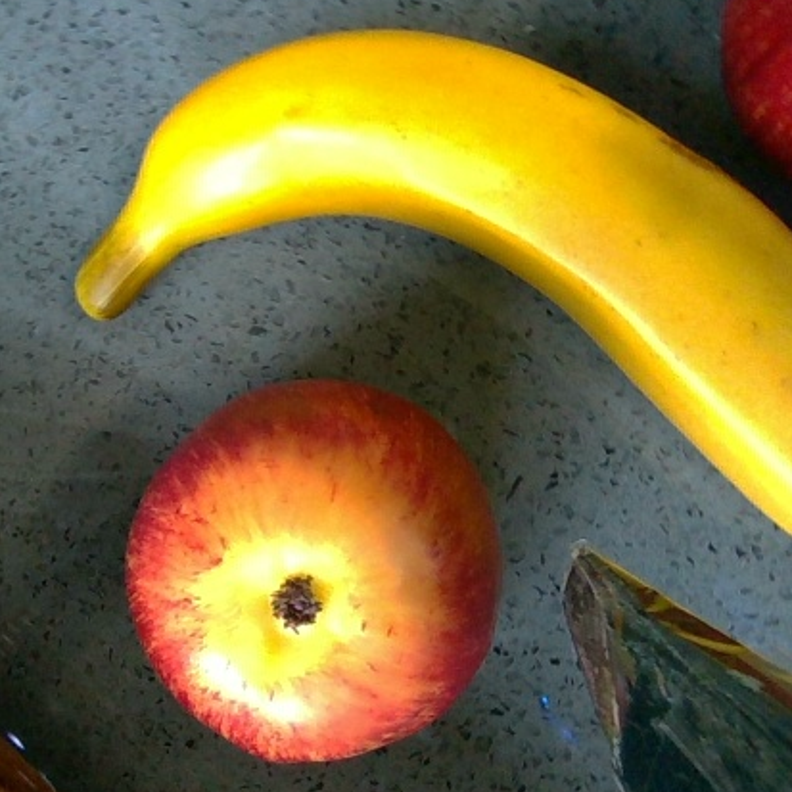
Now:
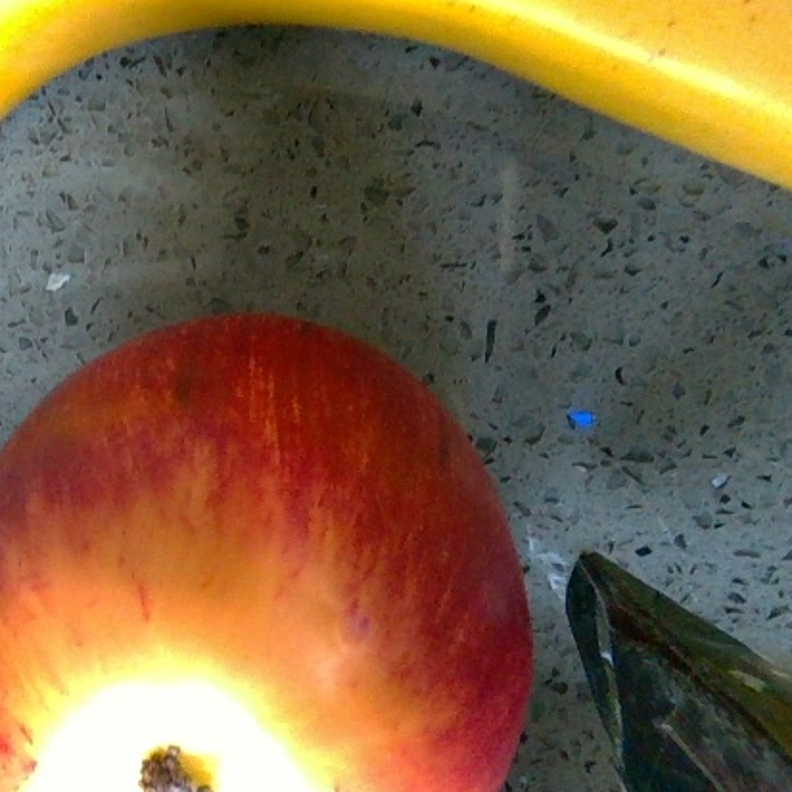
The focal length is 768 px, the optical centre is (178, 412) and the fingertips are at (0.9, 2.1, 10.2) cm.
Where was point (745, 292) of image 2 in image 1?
[672, 523]
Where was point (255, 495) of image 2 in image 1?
[405, 469]
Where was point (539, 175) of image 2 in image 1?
[582, 403]
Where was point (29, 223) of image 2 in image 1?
[258, 288]
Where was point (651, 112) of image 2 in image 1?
[663, 395]
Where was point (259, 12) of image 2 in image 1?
[465, 237]
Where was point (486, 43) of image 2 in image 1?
[591, 315]
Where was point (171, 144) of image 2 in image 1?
[372, 285]
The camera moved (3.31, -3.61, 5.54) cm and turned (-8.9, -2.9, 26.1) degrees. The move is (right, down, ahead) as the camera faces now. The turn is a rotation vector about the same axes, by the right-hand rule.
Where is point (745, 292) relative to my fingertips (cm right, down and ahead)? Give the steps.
In image 1: (672, 523)
Lens distortion: small
With the camera's turn undone = (672, 523) rotated by (8.9, 2.9, -26.1) degrees = (706, 161)
Disparity in y = 161 - 292 = -131 px
Pixels from centre = 161 - 412 = -251 px
Depth = (focal length * move down - pixels from centre * move ahead) / disparity = (768 * (-3.61) - (-251) * 5.54) / (-131) = (-2772.48 - (-1390.54)) / (-131) = -1381.94 / (-131) = 10.5 cm
Right of the camera = (x - centre x) * depth / focal length = (745 - 178) * 10.5 / 768 = 7.8 cm
Down from the camera = (y - centre y) * depth / focal length = (292 - 412) * 10.5 / 768 = -1.6 cm
From the fingertips = (right, down, depth) - fingertips = (7.8, -1.6, 10.5) - (0.9, 2.1, 10.2) = (6.9, -3.7, 0.3) cm
Is that point where the fingertips would close? no
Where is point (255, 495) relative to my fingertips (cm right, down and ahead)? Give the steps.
In image 1: (405, 469)
Lens distortion: small
With the camera's turn undone = (405, 469) rotated by (8.9, 2.9, -26.1) degrees = (424, 236)
Disparity in y = 236 - 495 = -259 px
Pixels from centre = 236 - 412 = -176 px
Depth = (focal length * move down - pixels from centre * move ahead) / disparity = (768 * (-3.61) - (-176) * 5.54) / (-259) = (-2772.48 - (-975.04)) / (-259) = -1797.44 / (-259) = 6.9 cm
Right of the camera = (x - centre x) * depth / focal length = (255 - 178) * 6.9 / 768 = 0.7 cm
Down from the camera = (y - centre y) * depth / focal length = (495 - 412) * 6.9 / 768 = 0.7 cm
From the fingertips = (right, down, depth) - fingertips = (0.7, 0.7, 6.9) - (0.9, 2.1, 10.2) = (-0.2, -1.4, -3.3) cm
Is that point where the fingertips would close? no
